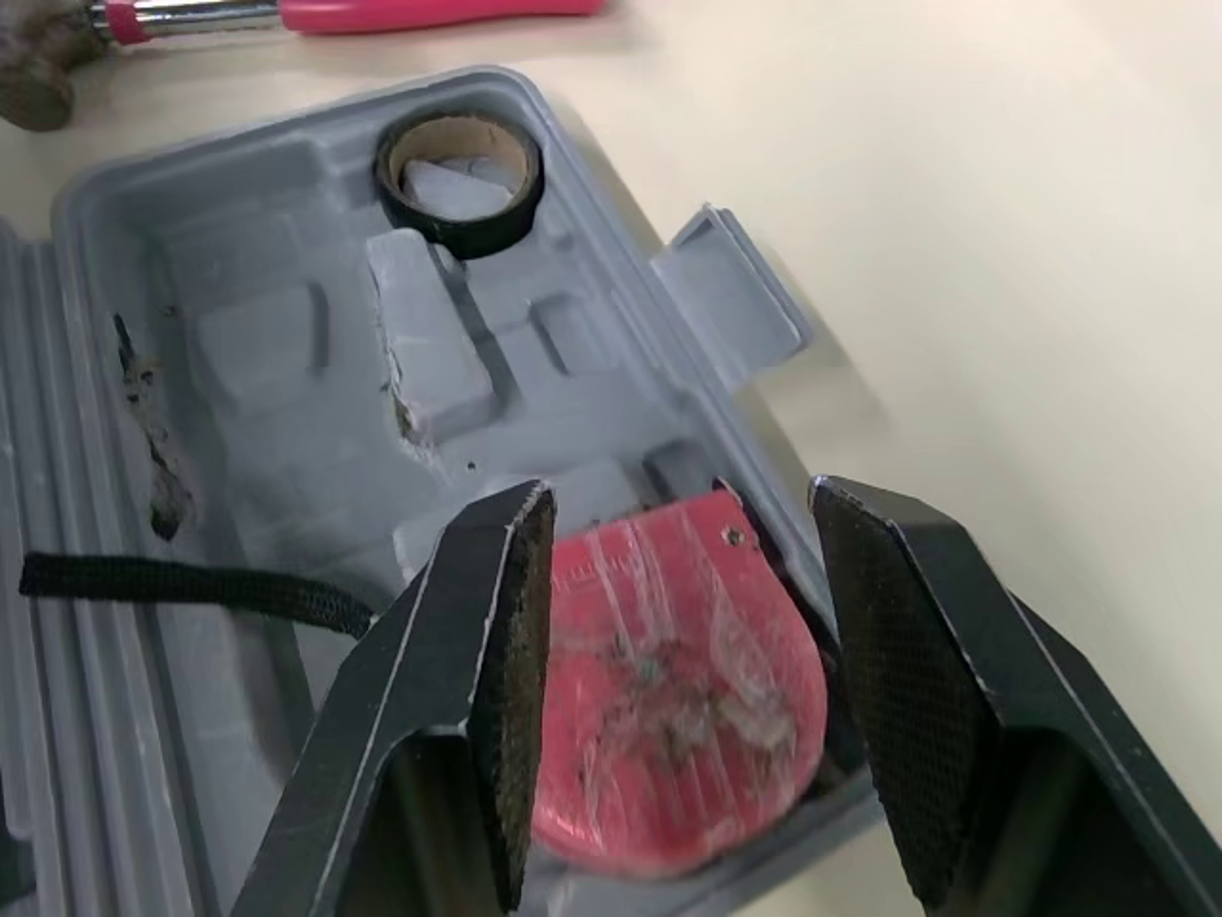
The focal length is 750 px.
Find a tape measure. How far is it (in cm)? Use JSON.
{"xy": [678, 690], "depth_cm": 12.9}
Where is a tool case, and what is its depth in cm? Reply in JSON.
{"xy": [251, 344], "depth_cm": 16.8}
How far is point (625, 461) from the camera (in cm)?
15.5
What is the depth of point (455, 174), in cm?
19.1
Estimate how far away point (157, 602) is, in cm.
13.5
